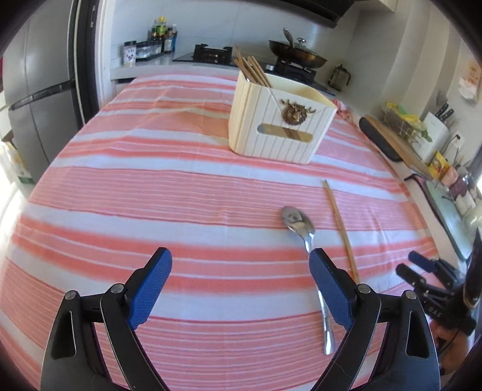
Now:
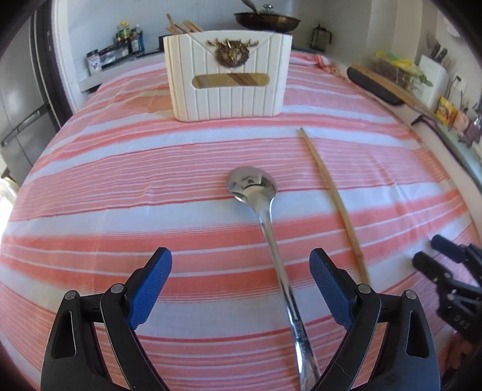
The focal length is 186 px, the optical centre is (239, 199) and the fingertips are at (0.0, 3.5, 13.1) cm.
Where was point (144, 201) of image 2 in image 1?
[221, 221]
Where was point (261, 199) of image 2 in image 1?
[305, 232]
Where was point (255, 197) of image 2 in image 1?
[301, 230]
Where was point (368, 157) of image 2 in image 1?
[367, 207]
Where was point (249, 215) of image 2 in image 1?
[299, 242]
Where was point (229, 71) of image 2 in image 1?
[287, 126]
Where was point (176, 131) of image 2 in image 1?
[235, 163]
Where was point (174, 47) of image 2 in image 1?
[254, 96]
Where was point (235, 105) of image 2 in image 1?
[282, 151]
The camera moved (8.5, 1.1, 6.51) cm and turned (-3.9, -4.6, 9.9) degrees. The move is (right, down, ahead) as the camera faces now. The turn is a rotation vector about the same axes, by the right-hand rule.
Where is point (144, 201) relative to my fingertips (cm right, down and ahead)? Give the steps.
Match in image 1: (221, 221)
Lens distortion: too large to triangulate
Depth ≈ 15.0 cm
Right of the camera ≈ -8.4 cm
Down from the camera ≈ 0.2 cm
Offset = (right, down, depth) - fingertips = (-8.4, 0.2, 15.0) - (0.0, 3.5, 13.1) = (-8.4, -3.3, 1.9) cm
Would the fingertips close on that exact spot? no
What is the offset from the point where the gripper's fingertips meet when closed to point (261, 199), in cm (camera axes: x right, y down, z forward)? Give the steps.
Match in image 1: (305, 232)
Lens distortion: too large to triangulate
Depth ≈ 14.5 cm
Right of the camera = (x - centre x) · depth / focal length = (261 - 239) · 14.5 / 186 = 1.7 cm
Down from the camera = (y - centre y) · depth / focal length = (199 - 199) · 14.5 / 186 = 0.0 cm
Offset = (right, down, depth) - fingertips = (1.7, 0.0, 14.5) - (0.0, 3.5, 13.1) = (1.7, -3.5, 1.4) cm
Would the fingertips close on that exact spot? no
